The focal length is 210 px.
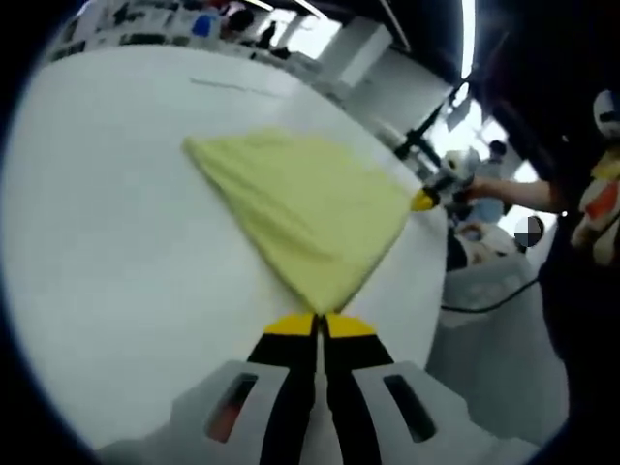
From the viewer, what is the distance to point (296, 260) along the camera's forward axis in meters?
0.16

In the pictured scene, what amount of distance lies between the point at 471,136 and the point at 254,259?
4837 mm

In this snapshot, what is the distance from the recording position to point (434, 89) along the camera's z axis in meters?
3.40

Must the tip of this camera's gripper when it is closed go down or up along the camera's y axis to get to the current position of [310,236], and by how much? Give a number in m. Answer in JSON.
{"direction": "up", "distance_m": 0.042}

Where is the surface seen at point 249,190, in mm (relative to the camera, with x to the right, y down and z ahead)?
(-60, -32, 173)

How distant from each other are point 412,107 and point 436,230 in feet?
15.65

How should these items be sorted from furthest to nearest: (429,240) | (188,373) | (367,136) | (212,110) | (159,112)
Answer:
(367,136)
(429,240)
(212,110)
(159,112)
(188,373)

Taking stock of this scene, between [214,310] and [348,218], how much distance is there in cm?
17.7

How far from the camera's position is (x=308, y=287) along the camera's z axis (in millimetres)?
146

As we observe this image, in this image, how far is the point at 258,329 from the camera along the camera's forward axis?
0.11 metres

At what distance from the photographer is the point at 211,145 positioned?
0.596ft

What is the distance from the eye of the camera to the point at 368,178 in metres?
0.38

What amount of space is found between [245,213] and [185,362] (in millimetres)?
116

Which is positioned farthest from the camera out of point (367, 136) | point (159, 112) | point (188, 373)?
point (367, 136)

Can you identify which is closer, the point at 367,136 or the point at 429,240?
the point at 429,240

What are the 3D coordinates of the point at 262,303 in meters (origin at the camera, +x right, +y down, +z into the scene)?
(-0.036, 0.049, 0.122)

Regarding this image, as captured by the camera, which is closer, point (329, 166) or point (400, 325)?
point (400, 325)

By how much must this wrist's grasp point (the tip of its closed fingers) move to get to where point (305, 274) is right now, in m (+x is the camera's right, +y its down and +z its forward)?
(-0.006, -0.014, 0.028)

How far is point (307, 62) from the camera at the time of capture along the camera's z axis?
1.86 m

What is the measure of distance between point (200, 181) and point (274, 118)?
24.4 cm

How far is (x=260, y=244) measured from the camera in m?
0.15

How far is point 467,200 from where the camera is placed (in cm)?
39.1

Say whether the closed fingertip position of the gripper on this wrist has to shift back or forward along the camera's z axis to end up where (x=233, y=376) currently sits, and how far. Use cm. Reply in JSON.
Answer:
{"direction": "back", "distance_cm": 7.6}

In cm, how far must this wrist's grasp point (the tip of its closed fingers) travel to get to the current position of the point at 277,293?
2.7

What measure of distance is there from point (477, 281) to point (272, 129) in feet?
1.41

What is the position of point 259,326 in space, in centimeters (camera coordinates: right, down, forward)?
(-3.5, 6.1, 11.1)

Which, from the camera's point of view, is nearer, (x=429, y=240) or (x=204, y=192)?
(x=204, y=192)
